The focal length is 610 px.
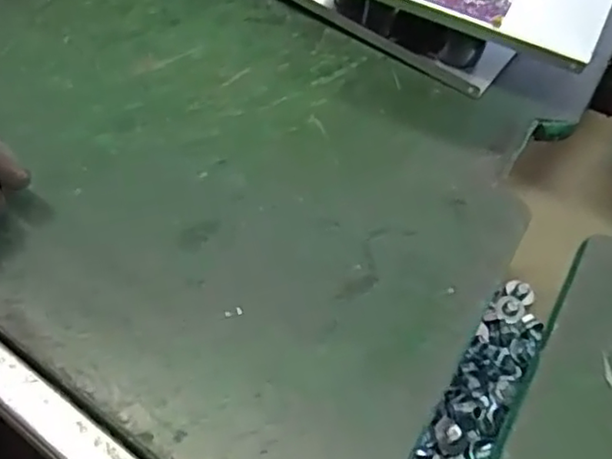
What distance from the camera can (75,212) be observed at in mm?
374

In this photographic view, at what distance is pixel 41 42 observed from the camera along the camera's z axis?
18.72 inches

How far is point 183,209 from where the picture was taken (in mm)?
386

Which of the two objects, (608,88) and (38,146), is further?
(608,88)

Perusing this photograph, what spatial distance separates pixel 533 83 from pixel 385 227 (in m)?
0.19

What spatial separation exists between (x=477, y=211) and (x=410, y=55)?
150 mm

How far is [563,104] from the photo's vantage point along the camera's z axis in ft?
1.56

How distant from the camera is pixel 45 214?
36.8 cm

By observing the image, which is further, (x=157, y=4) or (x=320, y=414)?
(x=157, y=4)

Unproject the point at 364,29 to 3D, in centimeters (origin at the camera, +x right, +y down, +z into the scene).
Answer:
(4.7, -16.1, 48.7)

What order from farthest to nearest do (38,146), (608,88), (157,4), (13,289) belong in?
(608,88)
(157,4)
(38,146)
(13,289)

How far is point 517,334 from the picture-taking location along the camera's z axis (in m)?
0.45

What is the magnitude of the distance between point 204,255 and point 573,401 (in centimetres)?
20.8

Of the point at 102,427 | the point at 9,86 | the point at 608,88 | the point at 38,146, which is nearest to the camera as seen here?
the point at 102,427

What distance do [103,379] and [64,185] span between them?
0.13m

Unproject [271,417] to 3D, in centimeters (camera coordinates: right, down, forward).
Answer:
(-1.9, 9.2, 32.1)

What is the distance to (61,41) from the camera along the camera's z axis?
0.47 metres

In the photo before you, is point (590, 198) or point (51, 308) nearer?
point (51, 308)

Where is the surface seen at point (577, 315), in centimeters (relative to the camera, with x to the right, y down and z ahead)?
(14.9, 4.6, 37.5)

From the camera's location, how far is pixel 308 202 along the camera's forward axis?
1.312ft

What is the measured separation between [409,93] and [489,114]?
0.190 feet

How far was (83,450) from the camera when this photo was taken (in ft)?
1.01
